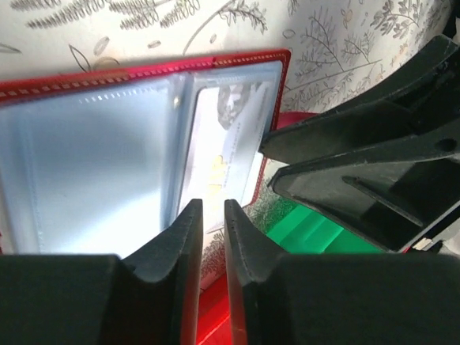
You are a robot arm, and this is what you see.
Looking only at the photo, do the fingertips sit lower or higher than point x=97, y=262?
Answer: higher
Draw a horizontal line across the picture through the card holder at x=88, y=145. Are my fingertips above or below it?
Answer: below
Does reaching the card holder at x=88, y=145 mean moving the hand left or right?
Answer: left
